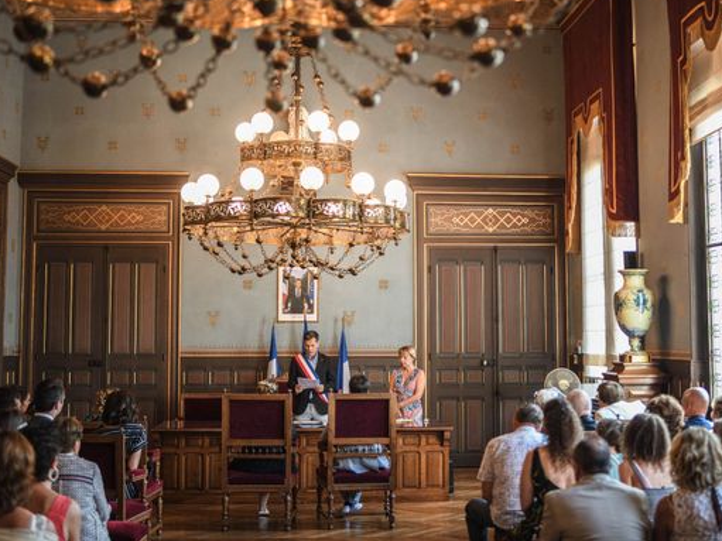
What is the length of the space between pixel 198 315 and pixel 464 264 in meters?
3.42

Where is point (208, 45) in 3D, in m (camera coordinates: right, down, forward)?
(-1.95, -2.87, 12.52)

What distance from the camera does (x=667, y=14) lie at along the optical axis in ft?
30.0

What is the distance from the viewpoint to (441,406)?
12.4 metres

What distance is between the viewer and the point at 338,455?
321 inches

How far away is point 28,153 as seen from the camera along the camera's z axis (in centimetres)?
1237

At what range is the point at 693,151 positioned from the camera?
8999mm

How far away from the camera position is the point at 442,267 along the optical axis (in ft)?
41.1

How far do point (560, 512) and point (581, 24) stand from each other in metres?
8.93

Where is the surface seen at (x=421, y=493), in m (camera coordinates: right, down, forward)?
(0.58, 2.13, 9.44)

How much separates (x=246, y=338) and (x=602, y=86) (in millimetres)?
5242

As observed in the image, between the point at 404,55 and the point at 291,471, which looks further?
the point at 291,471

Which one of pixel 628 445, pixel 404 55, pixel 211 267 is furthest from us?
pixel 211 267

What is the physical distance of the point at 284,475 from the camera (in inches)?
321

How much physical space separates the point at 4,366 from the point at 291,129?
19.0 ft

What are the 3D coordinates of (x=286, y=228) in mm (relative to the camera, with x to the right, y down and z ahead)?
(-591, -335, 7753)

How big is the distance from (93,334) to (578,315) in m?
6.08

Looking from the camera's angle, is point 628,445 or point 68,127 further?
point 68,127

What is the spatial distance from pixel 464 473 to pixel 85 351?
4.89 metres

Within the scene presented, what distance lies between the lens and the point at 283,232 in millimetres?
7902

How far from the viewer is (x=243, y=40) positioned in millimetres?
12506

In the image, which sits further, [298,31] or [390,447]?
[390,447]

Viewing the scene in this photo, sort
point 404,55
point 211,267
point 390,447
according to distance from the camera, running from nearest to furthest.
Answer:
point 404,55
point 390,447
point 211,267
